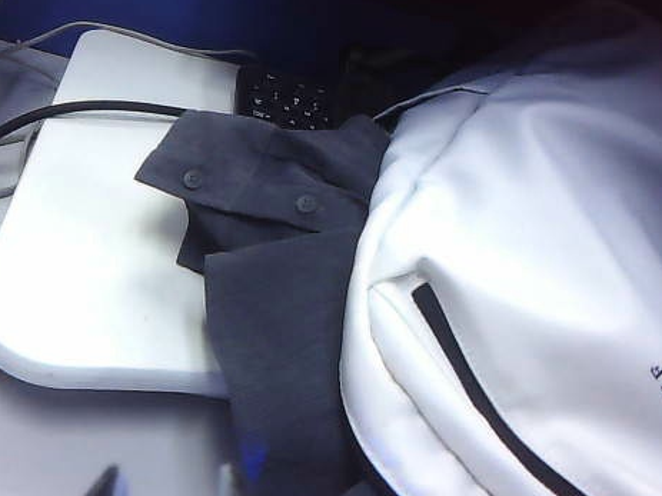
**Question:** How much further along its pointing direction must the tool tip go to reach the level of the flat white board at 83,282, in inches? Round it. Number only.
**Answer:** 9

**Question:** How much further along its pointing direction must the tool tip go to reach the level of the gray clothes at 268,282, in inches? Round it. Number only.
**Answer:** 7

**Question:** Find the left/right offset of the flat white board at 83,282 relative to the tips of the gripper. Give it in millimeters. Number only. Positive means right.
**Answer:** -78

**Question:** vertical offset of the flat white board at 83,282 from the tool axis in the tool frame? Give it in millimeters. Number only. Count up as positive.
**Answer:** -131

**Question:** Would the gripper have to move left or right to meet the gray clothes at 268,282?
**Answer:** right

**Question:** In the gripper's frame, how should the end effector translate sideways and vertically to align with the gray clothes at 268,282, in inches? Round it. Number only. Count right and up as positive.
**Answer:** 1, -4

